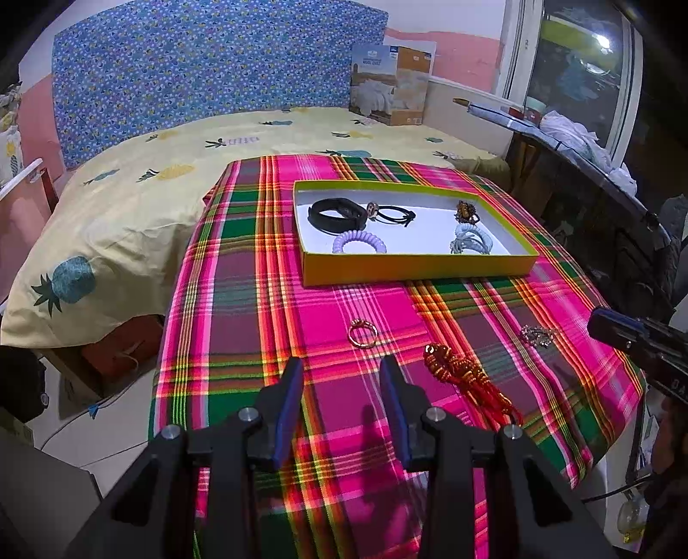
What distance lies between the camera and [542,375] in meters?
0.173

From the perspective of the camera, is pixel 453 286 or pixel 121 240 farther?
pixel 121 240

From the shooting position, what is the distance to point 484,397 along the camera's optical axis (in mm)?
153

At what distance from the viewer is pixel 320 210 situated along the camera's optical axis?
0.298 m

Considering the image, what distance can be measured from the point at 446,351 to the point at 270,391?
13.1 cm

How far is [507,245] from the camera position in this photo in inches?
11.97

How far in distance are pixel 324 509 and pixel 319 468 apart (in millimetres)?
25

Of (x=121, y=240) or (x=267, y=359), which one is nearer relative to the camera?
(x=267, y=359)

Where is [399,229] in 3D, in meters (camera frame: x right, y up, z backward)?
(0.068, 0.075, -0.294)

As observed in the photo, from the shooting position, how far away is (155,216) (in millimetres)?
397

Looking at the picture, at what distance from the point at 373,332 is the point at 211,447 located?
5.74 inches

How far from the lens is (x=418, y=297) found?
22.3 centimetres

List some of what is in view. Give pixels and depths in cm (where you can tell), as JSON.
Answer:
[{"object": "lilac spiral hair tie", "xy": [360, 244]}, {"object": "gold ring", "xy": [362, 333]}, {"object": "yellow-green tray", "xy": [413, 269], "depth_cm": 22.2}, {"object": "black hair tie", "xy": [394, 214]}, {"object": "black band", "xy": [338, 214]}, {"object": "cardboard box", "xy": [391, 84], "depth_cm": 108.3}]

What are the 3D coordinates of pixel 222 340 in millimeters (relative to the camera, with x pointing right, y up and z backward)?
(-82, -32, -170)

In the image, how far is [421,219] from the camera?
32.1 cm

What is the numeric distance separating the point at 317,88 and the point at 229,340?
1.651m

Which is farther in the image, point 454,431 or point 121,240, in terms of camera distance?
point 121,240

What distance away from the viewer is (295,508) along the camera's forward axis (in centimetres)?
10.3
